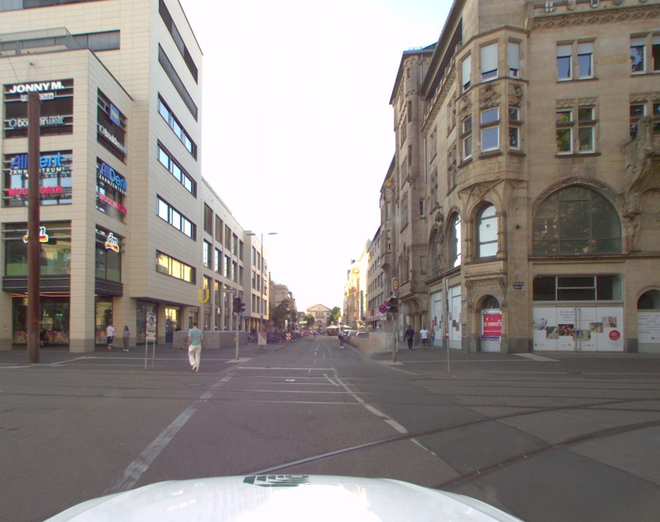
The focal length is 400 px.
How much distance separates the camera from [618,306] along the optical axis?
23.2 m

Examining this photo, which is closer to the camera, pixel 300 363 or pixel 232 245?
pixel 300 363

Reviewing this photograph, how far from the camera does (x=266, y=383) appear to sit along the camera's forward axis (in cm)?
1182

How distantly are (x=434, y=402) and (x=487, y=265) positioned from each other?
15.7 metres

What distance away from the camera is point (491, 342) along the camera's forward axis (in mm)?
23702

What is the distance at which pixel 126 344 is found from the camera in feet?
81.4

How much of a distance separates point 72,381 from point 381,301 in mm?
53320

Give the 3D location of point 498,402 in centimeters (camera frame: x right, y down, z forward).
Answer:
(376, 319, 941)

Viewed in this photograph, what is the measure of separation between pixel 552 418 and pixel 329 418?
4.09 m

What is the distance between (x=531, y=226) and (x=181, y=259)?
26764 mm

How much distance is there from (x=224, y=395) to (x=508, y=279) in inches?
719

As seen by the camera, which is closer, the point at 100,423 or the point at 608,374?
the point at 100,423

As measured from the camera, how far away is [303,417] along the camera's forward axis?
6954mm

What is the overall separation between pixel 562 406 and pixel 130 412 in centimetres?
899

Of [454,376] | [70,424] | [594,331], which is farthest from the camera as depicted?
[594,331]

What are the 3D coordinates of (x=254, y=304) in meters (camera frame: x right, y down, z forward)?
(-15.00, 8.16, 75.60)

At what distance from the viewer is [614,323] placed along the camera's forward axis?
907 inches

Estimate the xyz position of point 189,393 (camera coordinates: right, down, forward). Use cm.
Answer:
(-356, 325, 934)

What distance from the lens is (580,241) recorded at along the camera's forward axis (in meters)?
23.8

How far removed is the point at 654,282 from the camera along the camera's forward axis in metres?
23.2

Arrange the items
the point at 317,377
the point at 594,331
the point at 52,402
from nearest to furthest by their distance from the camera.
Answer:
the point at 52,402 → the point at 317,377 → the point at 594,331

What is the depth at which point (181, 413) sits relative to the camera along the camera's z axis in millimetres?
6897
